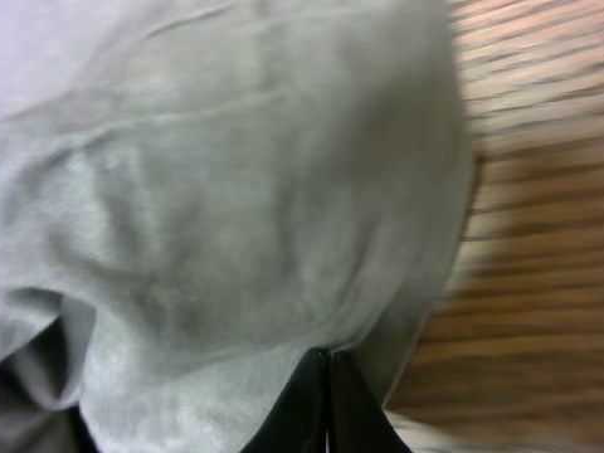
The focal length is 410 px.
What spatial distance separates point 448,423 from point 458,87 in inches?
2.81

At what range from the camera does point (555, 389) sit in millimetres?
78

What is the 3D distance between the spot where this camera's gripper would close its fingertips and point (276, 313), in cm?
1.8

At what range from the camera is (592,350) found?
75 mm

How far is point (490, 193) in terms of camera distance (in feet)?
0.260

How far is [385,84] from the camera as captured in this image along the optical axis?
8.4 centimetres

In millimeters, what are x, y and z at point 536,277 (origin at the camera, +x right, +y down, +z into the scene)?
(46, 10, 77)

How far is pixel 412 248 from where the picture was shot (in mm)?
86

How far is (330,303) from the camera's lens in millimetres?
92

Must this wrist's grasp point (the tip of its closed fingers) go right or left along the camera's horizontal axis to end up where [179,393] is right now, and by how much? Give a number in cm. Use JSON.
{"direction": "left", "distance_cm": 3.8}

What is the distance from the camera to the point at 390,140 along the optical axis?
3.35 inches

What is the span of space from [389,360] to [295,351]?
2.2 centimetres

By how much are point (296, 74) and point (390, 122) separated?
0.077ft

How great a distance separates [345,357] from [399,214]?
33 millimetres

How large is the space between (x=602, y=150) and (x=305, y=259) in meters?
0.062

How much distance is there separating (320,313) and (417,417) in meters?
0.032

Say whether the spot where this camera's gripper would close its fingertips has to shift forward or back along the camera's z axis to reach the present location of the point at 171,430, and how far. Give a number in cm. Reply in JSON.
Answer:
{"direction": "forward", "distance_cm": 1.9}

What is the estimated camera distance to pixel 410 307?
0.289 feet

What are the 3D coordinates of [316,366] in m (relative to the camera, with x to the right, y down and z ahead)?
(0.003, 0.028, 0.082)

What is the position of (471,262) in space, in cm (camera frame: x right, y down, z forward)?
(3.5, 0.7, 8.2)

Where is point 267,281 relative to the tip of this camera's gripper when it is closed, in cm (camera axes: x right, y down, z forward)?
(-1.4, -2.2, 0.0)

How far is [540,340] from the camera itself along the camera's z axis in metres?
0.078
